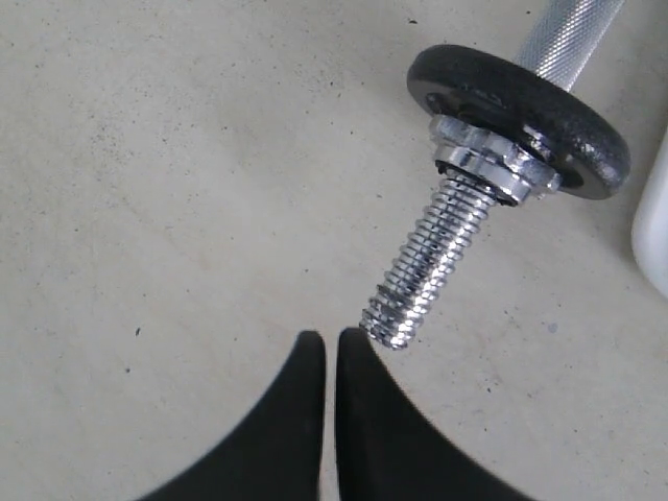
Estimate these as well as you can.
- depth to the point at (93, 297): 299 mm
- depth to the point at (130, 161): 297 mm
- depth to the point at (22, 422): 306 mm
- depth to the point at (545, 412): 243 mm
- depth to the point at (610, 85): 243 mm
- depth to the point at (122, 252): 296 mm
